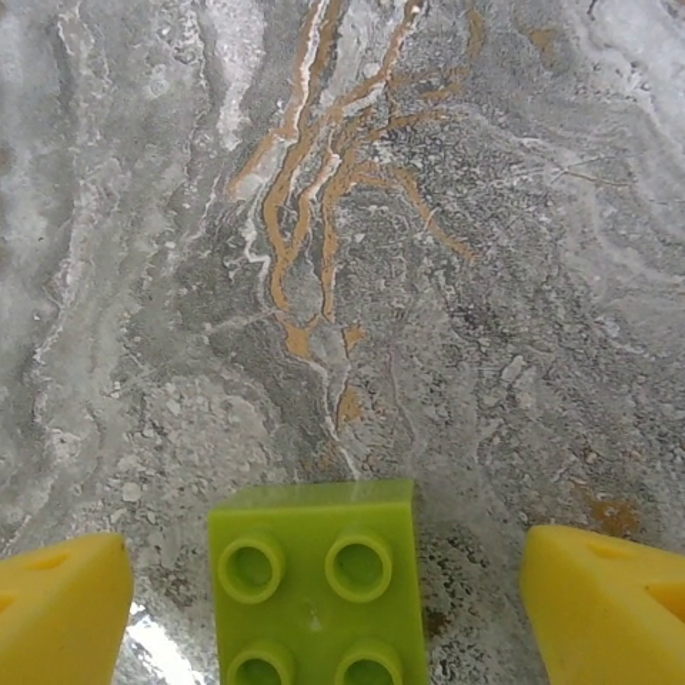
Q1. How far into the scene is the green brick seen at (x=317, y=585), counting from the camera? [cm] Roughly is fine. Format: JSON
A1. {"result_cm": 8}

